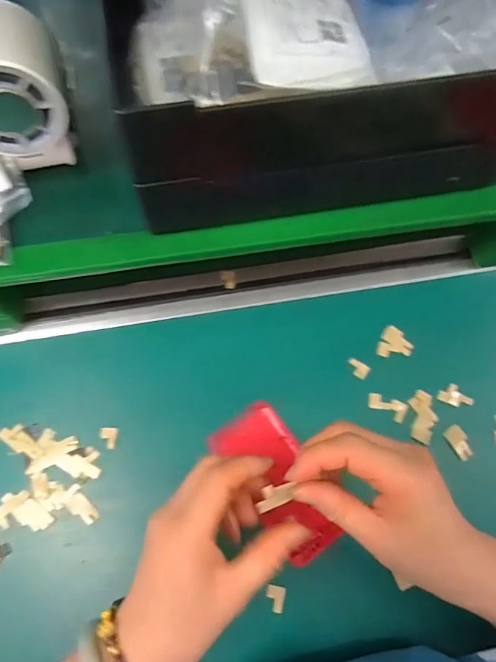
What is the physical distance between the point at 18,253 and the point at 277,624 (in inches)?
12.97

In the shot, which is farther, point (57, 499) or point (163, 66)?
point (57, 499)

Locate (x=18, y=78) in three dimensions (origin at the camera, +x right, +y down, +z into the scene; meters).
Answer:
(-0.126, -0.137, 0.246)

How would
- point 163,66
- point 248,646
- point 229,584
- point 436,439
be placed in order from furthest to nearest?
1. point 436,439
2. point 248,646
3. point 163,66
4. point 229,584

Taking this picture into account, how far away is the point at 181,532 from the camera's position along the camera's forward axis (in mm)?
231

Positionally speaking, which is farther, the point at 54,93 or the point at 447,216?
the point at 447,216

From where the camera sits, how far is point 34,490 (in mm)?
351

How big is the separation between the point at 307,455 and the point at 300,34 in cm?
22.9

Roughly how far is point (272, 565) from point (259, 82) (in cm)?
25.9

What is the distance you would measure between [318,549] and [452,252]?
300 mm

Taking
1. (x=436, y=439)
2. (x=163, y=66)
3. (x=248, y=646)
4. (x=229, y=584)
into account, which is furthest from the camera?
(x=436, y=439)

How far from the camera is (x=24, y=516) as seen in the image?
34.6 centimetres

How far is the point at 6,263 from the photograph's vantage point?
0.29m

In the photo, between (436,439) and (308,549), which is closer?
(308,549)

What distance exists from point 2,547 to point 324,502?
0.26m

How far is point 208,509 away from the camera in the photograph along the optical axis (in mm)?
238

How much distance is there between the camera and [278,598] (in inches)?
13.39

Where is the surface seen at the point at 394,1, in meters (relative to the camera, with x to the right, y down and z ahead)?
(0.091, -0.206, 0.298)

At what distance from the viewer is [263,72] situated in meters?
0.24

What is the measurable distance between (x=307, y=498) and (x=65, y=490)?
0.21m

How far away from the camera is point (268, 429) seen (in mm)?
372

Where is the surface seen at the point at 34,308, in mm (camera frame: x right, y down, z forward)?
(-190, -19, 391)

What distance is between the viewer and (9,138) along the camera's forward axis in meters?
0.27
